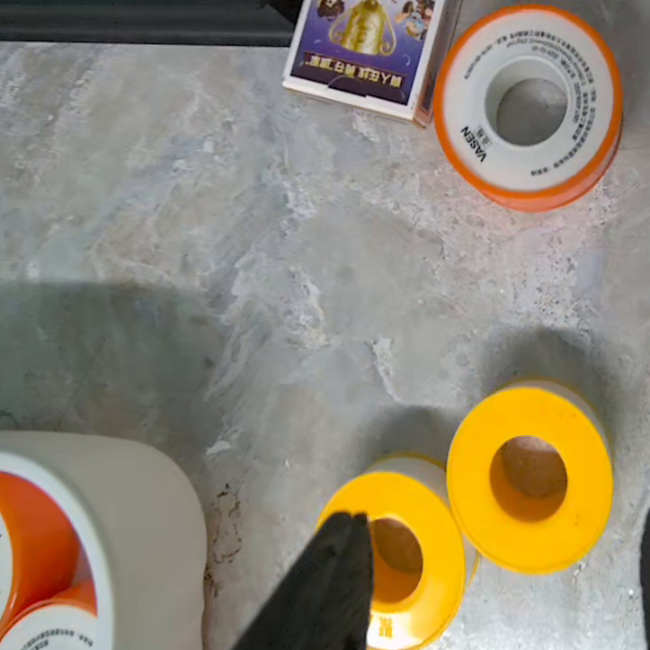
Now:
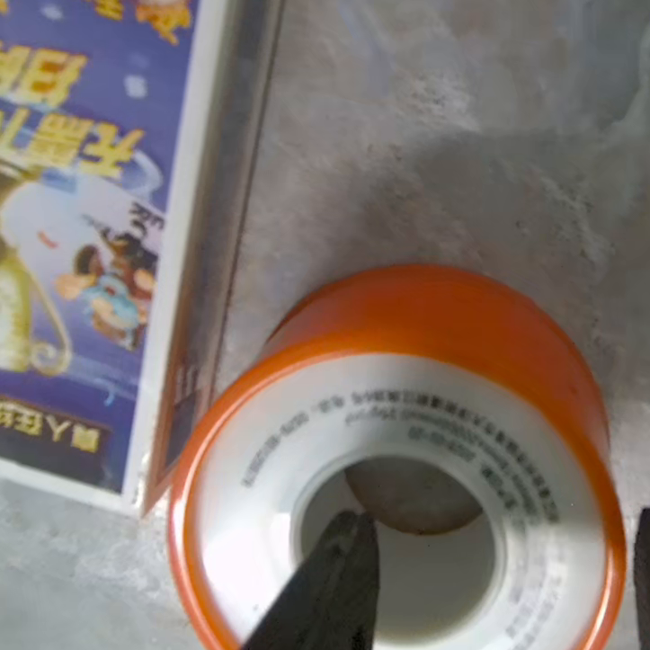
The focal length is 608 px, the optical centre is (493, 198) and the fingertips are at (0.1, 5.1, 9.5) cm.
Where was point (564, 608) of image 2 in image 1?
[597, 123]
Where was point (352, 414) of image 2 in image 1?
[510, 43]
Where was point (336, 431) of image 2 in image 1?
[503, 51]
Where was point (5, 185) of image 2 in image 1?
out of view
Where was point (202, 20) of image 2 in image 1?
out of view
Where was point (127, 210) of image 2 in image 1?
out of view
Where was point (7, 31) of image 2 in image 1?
out of view
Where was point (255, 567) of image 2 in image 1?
[467, 115]
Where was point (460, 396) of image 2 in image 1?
[553, 30]
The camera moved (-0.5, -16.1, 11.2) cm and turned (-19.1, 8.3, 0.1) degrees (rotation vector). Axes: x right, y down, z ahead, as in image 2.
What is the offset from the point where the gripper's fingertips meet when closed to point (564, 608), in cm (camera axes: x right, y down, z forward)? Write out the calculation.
Match in image 1: (597, 123)
Lens distortion: small
Corrected for the turn = (597, 123) rotated by (19.1, -8.3, -0.1) degrees = (513, -98)
Shift in y = -98 - 608 = -706 px
Pixels from centre = -98 - 198 = -296 px
Depth = (focal length × move down - pixels from centre × move ahead) / shift = (608 × (-16.1) - (-296) × 11.2) / (-706) = (-9788.8 - (-3315.2)) / (-706) = -6473.6 / (-706) = 9.2 cm
Right of the camera ≈ 1.1 cm
Down from the camera ≈ 5.8 cm
From the fingertips = (right, down, depth) - fingertips = (1.1, 5.8, 9.2) - (0.1, 5.1, 9.5) = (1.0, 0.7, -0.3) cm
Between the fingers? yes
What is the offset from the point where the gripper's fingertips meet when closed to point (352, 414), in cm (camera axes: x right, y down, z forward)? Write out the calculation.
Match in image 1: (510, 43)
Lens distortion: small
Corrected for the turn = (510, 43) rotated by (19.1, -8.3, -0.1) degrees = (416, -205)
Shift in y = -205 - 414 = -619 px
Pixels from centre = -205 - 198 = -403 px
Depth = (focal length × move down - pixels from centre × move ahead) / shift = (608 × (-16.1) - (-403) × 11.2) / (-619) = (-9788.8 - (-4513.6)) / (-619) = -5275.2 / (-619) = 8.5 cm
Right of the camera ≈ -2.0 cm
Down from the camera ≈ 2.8 cm
From the fingertips = (right, down, depth) - fingertips = (-2.0, 2.8, 8.5) - (0.1, 5.1, 9.5) = (-2.1, -2.3, -1.0) cm
Between the fingers? no
